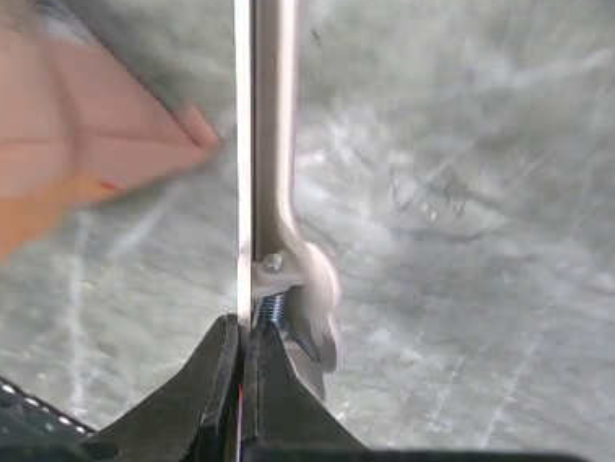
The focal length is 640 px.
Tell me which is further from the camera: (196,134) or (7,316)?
(7,316)

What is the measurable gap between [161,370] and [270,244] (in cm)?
19.0

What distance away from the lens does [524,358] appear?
0.262 meters

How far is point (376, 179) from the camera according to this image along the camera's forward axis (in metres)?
0.257

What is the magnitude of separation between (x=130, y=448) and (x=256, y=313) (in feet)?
0.234

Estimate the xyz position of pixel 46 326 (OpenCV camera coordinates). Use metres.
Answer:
(-0.138, 0.050, 0.329)

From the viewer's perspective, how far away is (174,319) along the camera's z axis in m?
0.304

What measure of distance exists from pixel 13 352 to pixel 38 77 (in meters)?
0.198

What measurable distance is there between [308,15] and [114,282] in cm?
15.6

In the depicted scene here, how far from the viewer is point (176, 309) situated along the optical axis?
0.991ft

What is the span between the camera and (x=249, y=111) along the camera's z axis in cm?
12.8

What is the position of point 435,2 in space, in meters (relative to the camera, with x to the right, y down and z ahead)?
(0.045, -0.081, 0.232)

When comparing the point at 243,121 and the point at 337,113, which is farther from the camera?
the point at 337,113

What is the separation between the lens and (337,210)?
0.870ft

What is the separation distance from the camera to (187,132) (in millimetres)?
272

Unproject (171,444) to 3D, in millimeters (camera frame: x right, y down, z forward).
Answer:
(-16, 26, 75)

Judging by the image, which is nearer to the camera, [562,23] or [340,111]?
[562,23]

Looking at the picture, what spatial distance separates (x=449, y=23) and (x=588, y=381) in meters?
0.149

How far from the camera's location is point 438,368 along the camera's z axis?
27.3 centimetres

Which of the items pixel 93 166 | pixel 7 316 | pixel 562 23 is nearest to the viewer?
pixel 562 23

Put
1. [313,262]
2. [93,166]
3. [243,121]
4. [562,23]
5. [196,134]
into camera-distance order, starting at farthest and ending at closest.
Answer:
[196,134] > [93,166] > [562,23] > [313,262] > [243,121]

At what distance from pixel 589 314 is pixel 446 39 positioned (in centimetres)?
11.7

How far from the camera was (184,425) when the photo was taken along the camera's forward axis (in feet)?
0.272
